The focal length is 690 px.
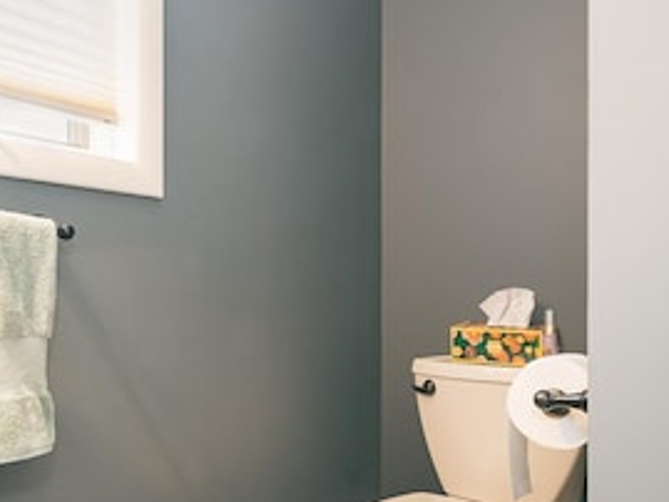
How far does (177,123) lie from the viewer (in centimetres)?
156

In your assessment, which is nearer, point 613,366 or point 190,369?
point 613,366

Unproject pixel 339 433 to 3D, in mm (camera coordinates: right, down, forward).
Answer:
(-1, 551, 2099)

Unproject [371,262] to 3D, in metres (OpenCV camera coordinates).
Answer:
(0.10, 0.04, 2.28)

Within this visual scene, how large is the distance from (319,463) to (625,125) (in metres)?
1.31

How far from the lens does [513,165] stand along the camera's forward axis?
212 centimetres

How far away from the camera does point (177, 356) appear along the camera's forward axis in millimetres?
1535

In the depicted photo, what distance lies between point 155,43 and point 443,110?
104 cm

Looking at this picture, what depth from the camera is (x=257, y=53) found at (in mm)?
1817

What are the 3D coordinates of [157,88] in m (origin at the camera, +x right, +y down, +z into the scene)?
(-0.40, -0.36, 1.49)

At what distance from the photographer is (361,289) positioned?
2.23 metres

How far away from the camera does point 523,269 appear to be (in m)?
2.08

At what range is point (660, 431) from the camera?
1.03 meters

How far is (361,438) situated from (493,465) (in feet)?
1.68

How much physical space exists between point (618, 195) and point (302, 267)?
1030 mm

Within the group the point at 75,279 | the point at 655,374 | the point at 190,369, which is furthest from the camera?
the point at 190,369

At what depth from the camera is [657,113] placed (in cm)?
105

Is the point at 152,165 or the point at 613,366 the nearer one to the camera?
the point at 613,366

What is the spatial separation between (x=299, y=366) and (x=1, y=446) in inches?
39.4

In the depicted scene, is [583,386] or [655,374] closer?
[655,374]

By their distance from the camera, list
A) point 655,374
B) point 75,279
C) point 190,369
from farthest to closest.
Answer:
point 190,369 > point 75,279 > point 655,374

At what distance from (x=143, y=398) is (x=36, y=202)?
0.48 meters

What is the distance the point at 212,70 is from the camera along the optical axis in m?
1.67
